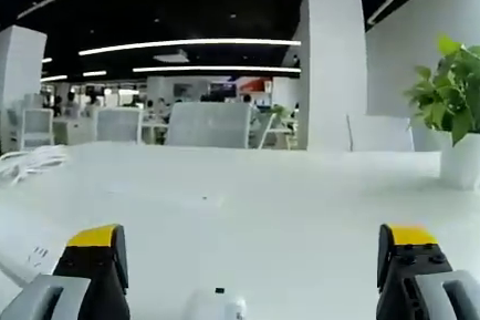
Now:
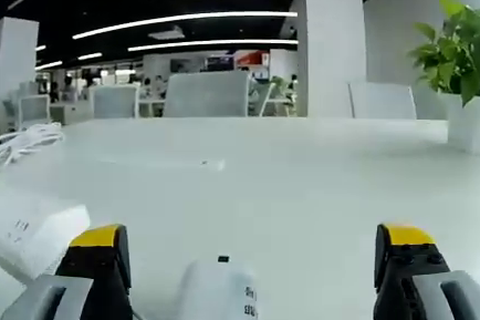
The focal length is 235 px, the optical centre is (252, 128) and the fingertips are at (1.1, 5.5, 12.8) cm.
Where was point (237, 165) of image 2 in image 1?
[236, 201]
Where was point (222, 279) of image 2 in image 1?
[218, 307]
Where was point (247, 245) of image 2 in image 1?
[243, 278]
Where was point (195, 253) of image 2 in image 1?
[194, 282]
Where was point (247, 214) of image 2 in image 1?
[243, 250]
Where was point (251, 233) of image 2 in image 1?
[246, 267]
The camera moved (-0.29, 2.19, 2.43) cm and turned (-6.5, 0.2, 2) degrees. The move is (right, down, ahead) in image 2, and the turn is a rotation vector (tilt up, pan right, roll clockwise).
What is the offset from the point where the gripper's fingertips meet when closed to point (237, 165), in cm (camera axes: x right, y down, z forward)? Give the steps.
In image 1: (236, 201)
Lens distortion: small
Corrected for the turn = (236, 201) rotated by (6.5, -0.2, -2) degrees = (238, 173)
Disparity in y = 173 - 165 = 8 px, too small to triangulate
Depth by eye ≈ 37.5 cm
Right of the camera = (x - centre x) * depth / focal length = (237 - 252) * 37.5 / 235 = -2.4 cm
Down from the camera = (y - centre y) * depth / focal length = (165 - 128) * 37.5 / 235 = 5.9 cm
Offset = (right, down, depth) - fingertips = (-2.4, 5.9, 37.5) - (1.1, 5.5, 12.8) = (-3.5, 0.4, 24.7) cm
Between the fingers? no
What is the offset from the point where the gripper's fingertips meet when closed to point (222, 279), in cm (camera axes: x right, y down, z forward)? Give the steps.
In image 1: (218, 307)
Lens distortion: too large to triangulate
Depth by eye ≈ 9.4 cm
Right of the camera ≈ -1.4 cm
Down from the camera ≈ 7.2 cm
Offset = (right, down, depth) - fingertips = (-1.4, 7.2, 9.4) - (1.1, 5.5, 12.8) = (-2.5, 1.7, -3.4) cm
Between the fingers? maybe
